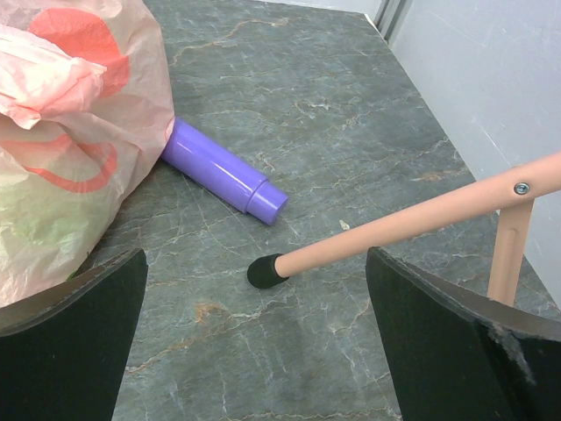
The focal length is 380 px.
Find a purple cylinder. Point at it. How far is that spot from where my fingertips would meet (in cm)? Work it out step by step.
Where the fingertips would meet: at (256, 255), depth: about 14.9 cm
Purple cylinder: at (195, 155), depth: about 26.9 cm
Ahead = object depth - fingertip depth = 26.9 - 14.9 = 12.0 cm
Right of the fingertips: about -4.5 cm
Down from the fingertips: about -5.7 cm
Total distance = sqrt(ahead^2 + right^2 + down^2) = sqrt(12.0^2 + (-4.5)^2 + (-5.7)^2) = 14.0 cm
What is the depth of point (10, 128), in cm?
16.7
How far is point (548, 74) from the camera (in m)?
0.333
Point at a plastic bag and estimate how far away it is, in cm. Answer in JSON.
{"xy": [32, 103], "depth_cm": 13.3}
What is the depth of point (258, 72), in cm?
40.0
